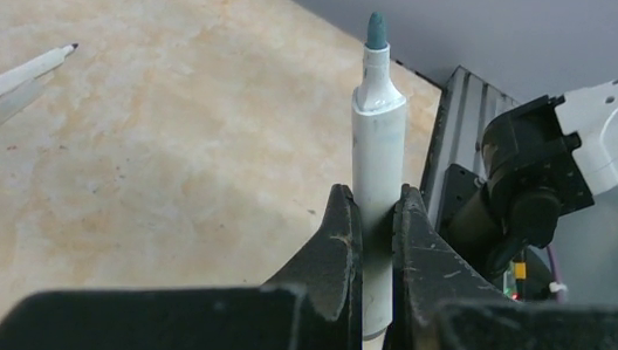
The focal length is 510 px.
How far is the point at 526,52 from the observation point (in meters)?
0.635

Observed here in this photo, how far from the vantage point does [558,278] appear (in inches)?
18.19

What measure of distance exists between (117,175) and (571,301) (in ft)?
1.213

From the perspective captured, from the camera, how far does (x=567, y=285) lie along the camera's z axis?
477mm

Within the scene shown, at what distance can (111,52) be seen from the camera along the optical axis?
1.449 ft

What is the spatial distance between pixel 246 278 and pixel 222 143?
118 millimetres

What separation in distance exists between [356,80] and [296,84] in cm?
8.2

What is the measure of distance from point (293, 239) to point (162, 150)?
0.390 feet

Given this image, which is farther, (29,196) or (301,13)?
(301,13)

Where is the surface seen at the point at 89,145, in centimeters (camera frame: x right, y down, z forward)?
(-15.2, -2.2, 37.7)

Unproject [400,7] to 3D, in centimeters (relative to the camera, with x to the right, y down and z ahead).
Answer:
(12.3, -22.4, 65.4)

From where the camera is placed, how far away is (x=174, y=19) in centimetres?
50.0

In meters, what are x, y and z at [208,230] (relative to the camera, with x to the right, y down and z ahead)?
(-0.068, 0.038, 0.370)

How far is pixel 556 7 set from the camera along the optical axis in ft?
1.919

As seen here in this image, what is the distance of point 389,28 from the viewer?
2.225ft

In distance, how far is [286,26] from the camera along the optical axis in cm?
57.1

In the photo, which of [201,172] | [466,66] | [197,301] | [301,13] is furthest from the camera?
[466,66]

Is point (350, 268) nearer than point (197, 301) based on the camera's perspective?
No

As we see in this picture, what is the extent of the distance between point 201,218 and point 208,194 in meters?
0.022

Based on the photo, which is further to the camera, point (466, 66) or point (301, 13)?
point (466, 66)

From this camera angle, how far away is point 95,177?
0.363m

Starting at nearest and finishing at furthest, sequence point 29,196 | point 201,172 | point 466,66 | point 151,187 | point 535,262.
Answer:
point 29,196
point 151,187
point 201,172
point 535,262
point 466,66

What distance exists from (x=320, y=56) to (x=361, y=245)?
0.484 m
